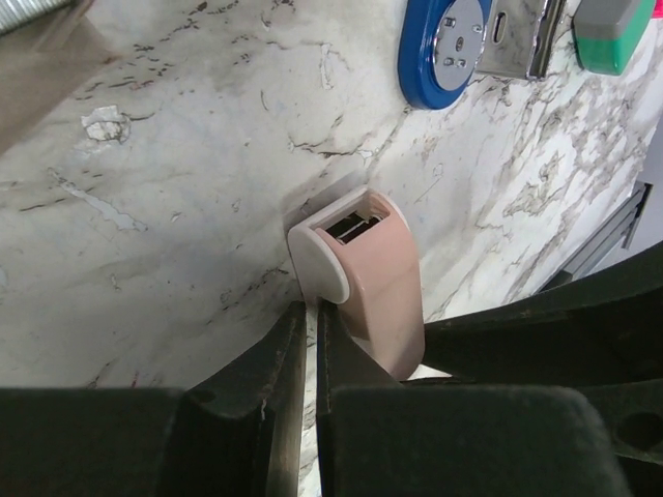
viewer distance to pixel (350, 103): 5.2 inches
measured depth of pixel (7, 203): 3.2 inches
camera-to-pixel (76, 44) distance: 3.0 inches
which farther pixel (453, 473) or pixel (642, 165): pixel (642, 165)
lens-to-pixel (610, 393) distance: 3.9 inches
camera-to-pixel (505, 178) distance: 9.3 inches
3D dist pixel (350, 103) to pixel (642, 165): 20.1 inches
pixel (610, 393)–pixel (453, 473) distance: 3.5 inches
